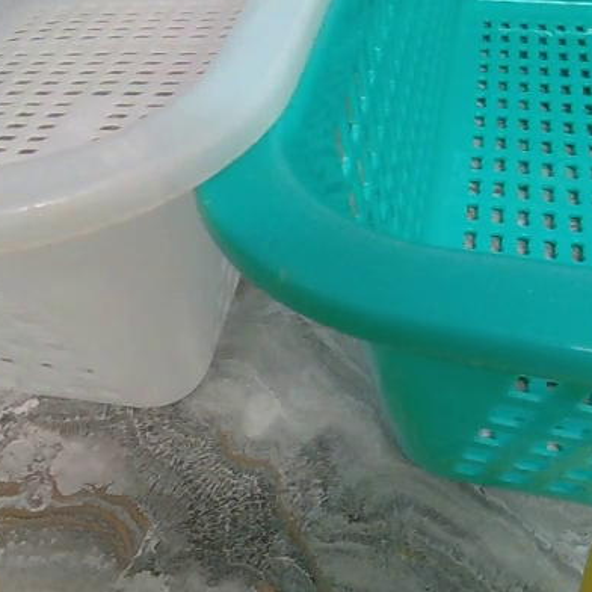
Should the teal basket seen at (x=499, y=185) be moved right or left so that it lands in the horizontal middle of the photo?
left
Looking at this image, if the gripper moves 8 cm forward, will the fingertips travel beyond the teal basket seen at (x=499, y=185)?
no
